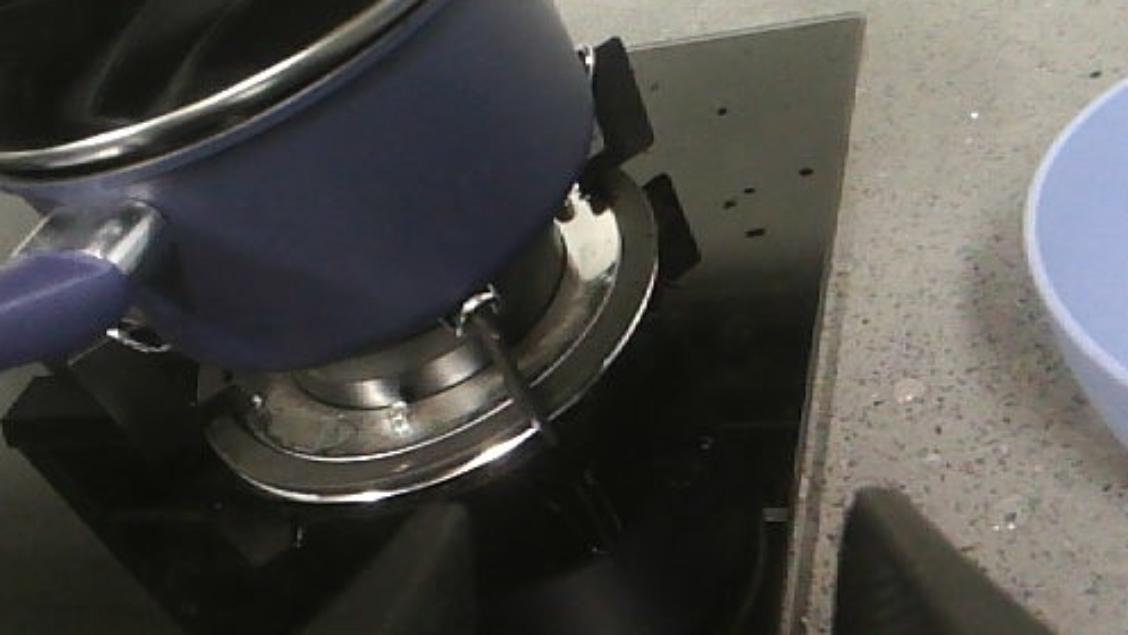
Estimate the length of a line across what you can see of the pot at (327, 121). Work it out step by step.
Real size ≈ 15.0 cm
Edges: (5, 190), (558, 20)
Size in pixels = √((558 - 5)² + (190 - 20)²) = 579 px
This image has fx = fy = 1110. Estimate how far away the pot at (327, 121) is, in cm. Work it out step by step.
Depth = focal length × real size / size in pixels = 1110 × 15.0 / 579 = 28.8 cm
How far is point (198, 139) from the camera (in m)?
0.255
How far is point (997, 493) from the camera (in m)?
0.301
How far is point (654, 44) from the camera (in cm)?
53.0
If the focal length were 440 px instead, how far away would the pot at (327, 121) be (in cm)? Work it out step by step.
Depth = focal length × real size / size in pixels = 440 × 15.0 / 579 = 11.4 cm
